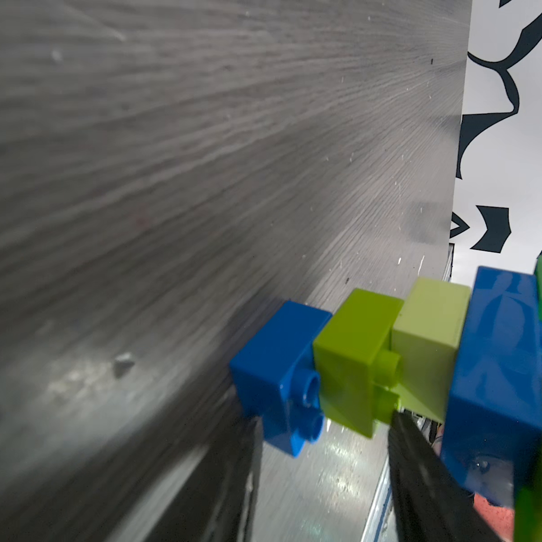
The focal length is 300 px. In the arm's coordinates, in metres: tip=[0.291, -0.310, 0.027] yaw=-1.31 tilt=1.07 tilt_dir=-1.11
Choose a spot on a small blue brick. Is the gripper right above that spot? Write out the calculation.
Small blue brick: pixel (278, 371)
Where the gripper would land: (274, 414)
Gap right in the image ~ -0.014 m
Gap up in the image ~ 0.030 m
Image right, in the arm's axes = (cos(yaw), sin(yaw)) = (cos(-1.31), sin(-1.31)) = (0.258, -0.966)
Image up, in the arm's axes = (-sin(yaw), cos(yaw)) = (0.966, 0.258)
Move = gap right * image right + gap up * image up = -0.014 * (0.258, -0.966) + 0.030 * (0.966, 0.258) = (0.025, 0.021) m
Target = tip + move = (0.291, -0.310) + (0.025, 0.021) = (0.316, -0.289) m
Length of the move = sqrt(0.025**2 + 0.021**2) = 0.033 m
Lined up (within 0.02 m)? 0.033 >= 0.02, so no
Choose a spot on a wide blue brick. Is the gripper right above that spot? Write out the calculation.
Wide blue brick: pixel (495, 366)
Where the gripper would land: (274, 414)
Gap right in the image ~ 0.009 m
Gap up in the image ~ 0.033 m
Image right, in the arm's axes = (cos(yaw), sin(yaw)) = (cos(-1.31), sin(-1.31)) = (0.258, -0.966)
Image up, in the arm's axes = (-sin(yaw), cos(yaw)) = (0.966, 0.258)
Move = gap right * image right + gap up * image up = 0.009 * (0.258, -0.966) + 0.033 * (0.966, 0.258) = (0.034, 0.000) m
Target = tip + move = (0.291, -0.310) + (0.034, 0.000) = (0.325, -0.310) m
Length of the move = sqrt(0.034**2 + 0.000**2) = 0.034 m
Lined up (within 0.02 m)? 0.034 >= 0.02, so no
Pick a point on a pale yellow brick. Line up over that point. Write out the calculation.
Pale yellow brick: pixel (430, 337)
Where the gripper would land: (274, 414)
Gap right in the image ~ 0.011 m
Gap up in the image ~ 0.034 m
Image right, in the arm's axes = (cos(yaw), sin(yaw)) = (cos(-1.31), sin(-1.31)) = (0.258, -0.966)
Image up, in the arm's axes = (-sin(yaw), cos(yaw)) = (0.966, 0.258)
Move = gap right * image right + gap up * image up = 0.011 * (0.258, -0.966) + 0.034 * (0.966, 0.258) = (0.036, -0.002) m
Target = tip + move = (0.291, -0.310) + (0.036, -0.002) = (0.327, -0.312) m
Length of the move = sqrt(0.036**2 + (-0.002)**2) = 0.036 m
Already lined up (within 0.02 m)? 0.036 >= 0.02, so no
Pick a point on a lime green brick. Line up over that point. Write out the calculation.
Lime green brick: pixel (348, 362)
Where the gripper would land: (274, 414)
Gap right in the image ~ -0.002 m
Gap up in the image ~ 0.030 m
Image right, in the arm's axes = (cos(yaw), sin(yaw)) = (cos(-1.31), sin(-1.31)) = (0.258, -0.966)
Image up, in the arm's axes = (-sin(yaw), cos(yaw)) = (0.966, 0.258)
Move = gap right * image right + gap up * image up = -0.002 * (0.258, -0.966) + 0.030 * (0.966, 0.258) = (0.028, 0.010) m
Target = tip + move = (0.291, -0.310) + (0.028, 0.010) = (0.319, -0.300) m
Length of the move = sqrt(0.028**2 + 0.010**2) = 0.030 m
Already lined up (within 0.02 m)? 0.030 >= 0.02, so no
